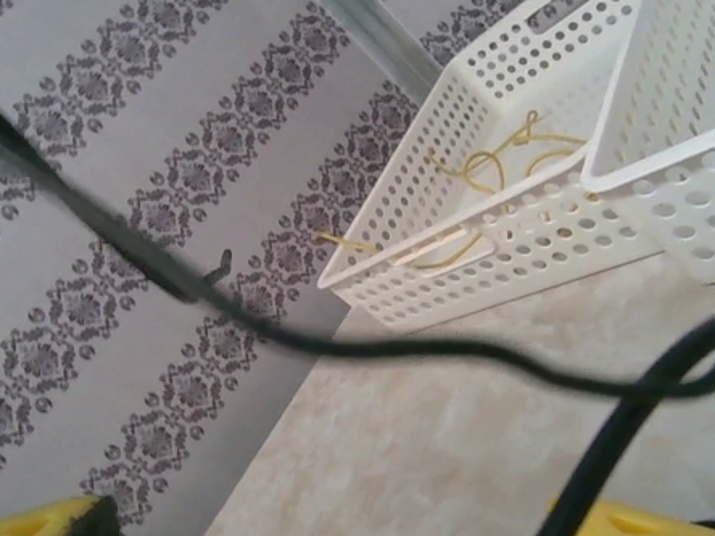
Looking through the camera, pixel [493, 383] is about 38 centimetres away.
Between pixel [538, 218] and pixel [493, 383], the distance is 10 centimetres.
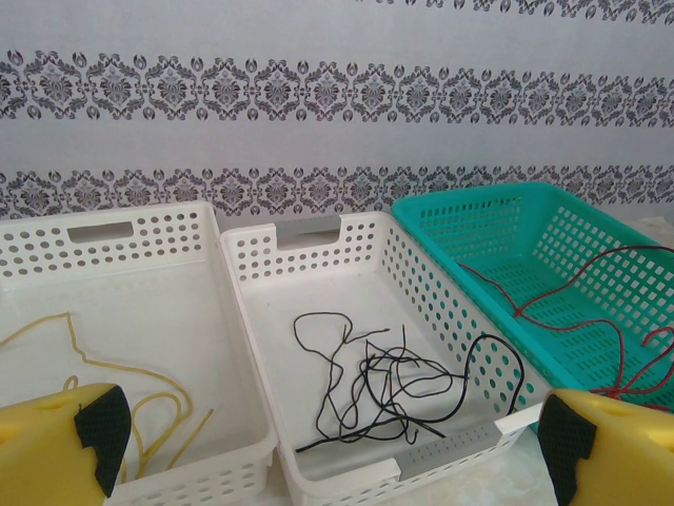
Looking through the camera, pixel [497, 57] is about 52 centimetres away.
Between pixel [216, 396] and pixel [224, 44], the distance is 37 centimetres.
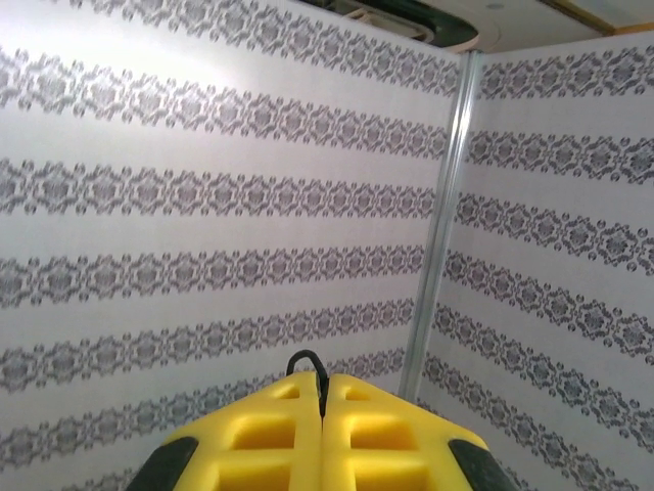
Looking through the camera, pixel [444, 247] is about 95 centimetres away.
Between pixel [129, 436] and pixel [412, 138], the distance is 79 centimetres.
